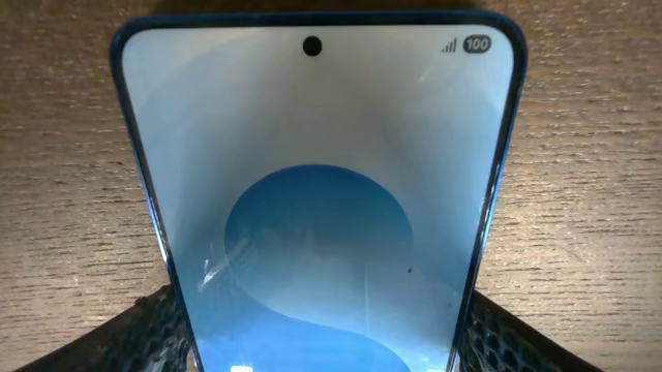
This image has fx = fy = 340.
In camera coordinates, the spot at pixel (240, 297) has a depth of 8.3 centimeters.
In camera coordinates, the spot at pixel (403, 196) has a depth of 7.2 centimeters.
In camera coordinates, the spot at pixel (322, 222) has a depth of 7.5 centimeters.
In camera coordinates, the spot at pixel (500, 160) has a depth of 6.9 centimeters.
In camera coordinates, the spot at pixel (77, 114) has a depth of 7.5 centimeters.
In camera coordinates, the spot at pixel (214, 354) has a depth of 9.1 centimeters.
